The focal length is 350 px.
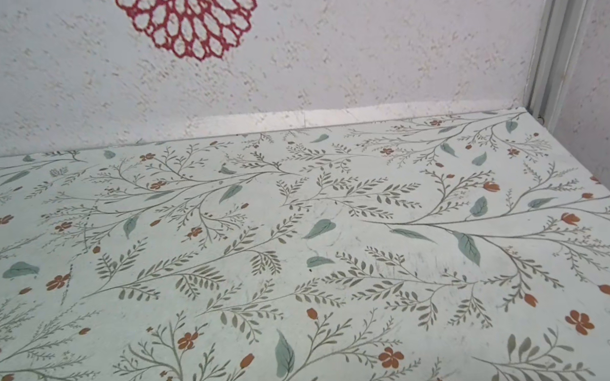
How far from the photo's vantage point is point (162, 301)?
28.8 cm

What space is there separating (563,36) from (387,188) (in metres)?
0.309

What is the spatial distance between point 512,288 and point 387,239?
11.5 cm

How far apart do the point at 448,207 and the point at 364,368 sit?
18.5 centimetres

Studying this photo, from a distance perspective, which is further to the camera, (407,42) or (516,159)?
(407,42)

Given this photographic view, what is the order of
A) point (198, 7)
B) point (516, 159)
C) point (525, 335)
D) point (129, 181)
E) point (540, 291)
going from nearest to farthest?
point (525, 335)
point (540, 291)
point (516, 159)
point (129, 181)
point (198, 7)

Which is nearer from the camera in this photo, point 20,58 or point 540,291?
point 540,291

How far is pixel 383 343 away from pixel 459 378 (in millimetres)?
55

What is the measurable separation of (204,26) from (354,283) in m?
0.375

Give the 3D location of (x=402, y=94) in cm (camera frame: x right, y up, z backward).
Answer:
(14.9, 13.2, -51.1)

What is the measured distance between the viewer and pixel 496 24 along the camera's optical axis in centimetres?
45.0

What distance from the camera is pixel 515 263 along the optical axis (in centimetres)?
26.2

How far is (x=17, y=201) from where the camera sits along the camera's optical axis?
0.447 m

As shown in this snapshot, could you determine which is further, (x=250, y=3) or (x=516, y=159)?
(x=250, y=3)

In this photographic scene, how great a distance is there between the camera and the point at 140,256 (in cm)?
33.9

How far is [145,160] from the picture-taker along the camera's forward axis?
484mm

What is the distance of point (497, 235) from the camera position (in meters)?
0.291

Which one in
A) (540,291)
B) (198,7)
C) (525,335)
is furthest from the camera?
(198,7)

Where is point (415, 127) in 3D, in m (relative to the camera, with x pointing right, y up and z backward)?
(0.162, 0.084, -0.487)

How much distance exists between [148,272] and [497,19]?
0.498 meters

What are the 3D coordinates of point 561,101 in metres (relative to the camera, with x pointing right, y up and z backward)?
(0.356, 0.116, -0.435)

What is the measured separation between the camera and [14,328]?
295 mm

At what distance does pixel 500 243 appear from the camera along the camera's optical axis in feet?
0.928
